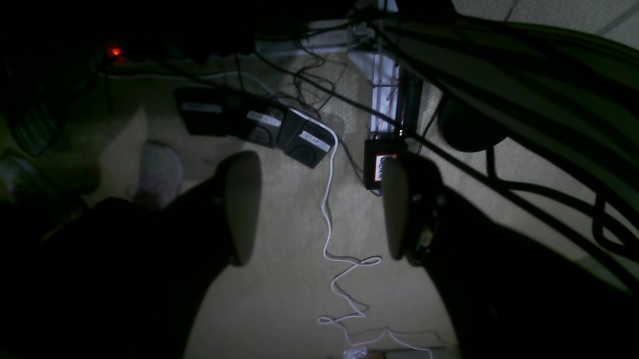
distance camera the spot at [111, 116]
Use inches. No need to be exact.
24 in
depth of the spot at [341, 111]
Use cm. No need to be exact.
62 cm
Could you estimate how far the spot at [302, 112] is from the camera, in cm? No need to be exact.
61 cm
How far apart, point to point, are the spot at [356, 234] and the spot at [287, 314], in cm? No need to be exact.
50 cm
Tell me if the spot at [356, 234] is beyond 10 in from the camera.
yes
